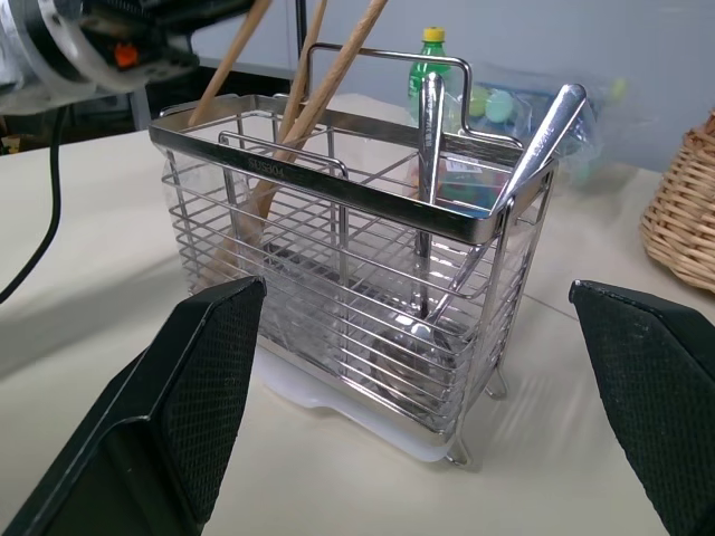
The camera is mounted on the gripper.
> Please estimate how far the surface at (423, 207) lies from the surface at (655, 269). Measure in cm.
32.7 cm
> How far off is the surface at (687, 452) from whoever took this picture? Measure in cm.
6.4 cm
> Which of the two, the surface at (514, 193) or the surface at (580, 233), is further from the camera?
the surface at (580, 233)
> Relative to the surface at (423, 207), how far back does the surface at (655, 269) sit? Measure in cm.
22.2 cm
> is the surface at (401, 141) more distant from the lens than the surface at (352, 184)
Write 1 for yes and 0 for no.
1
